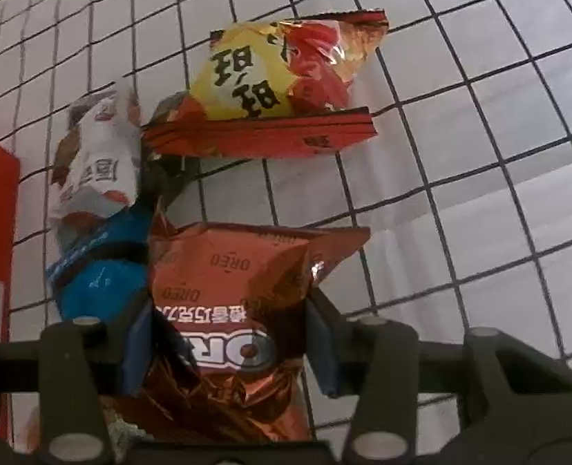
larger camera distance point 193,259 or point 0,187 - point 0,187
point 60,5 depth (from camera) - 37 centimeters
nearer to lens (point 58,412 / point 186,251) - point 58,412
point 193,259 / point 60,5 distance - 35 centimeters
estimated depth of point 433,95 - 24 centimeters
depth at point 135,27 - 33 centimeters
